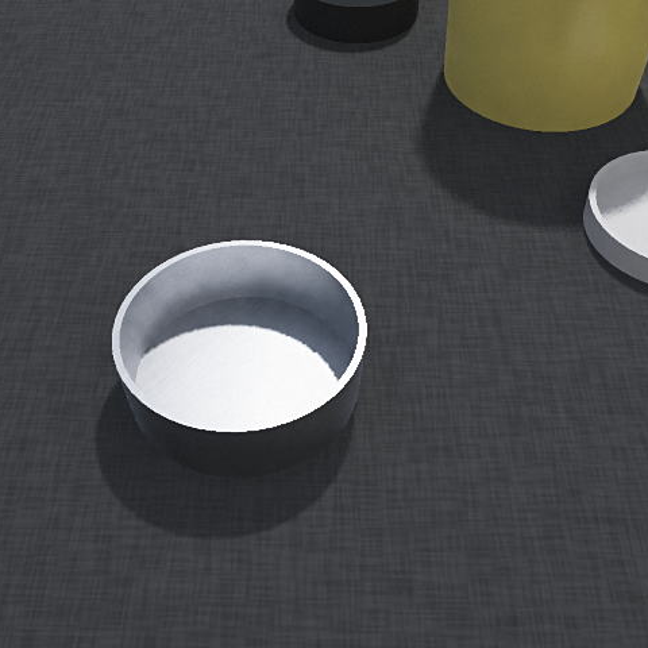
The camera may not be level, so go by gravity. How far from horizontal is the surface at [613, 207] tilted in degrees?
Roughly 0 degrees
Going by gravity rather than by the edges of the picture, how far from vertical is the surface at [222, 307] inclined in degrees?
Roughly 88 degrees
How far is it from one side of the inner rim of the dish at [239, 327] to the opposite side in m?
Roughly 0.074 metres
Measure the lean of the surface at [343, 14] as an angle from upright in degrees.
Roughly 1 degree
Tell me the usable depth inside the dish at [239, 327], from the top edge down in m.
Roughly 0.024 metres
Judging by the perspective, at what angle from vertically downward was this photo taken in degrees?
Roughly 42 degrees
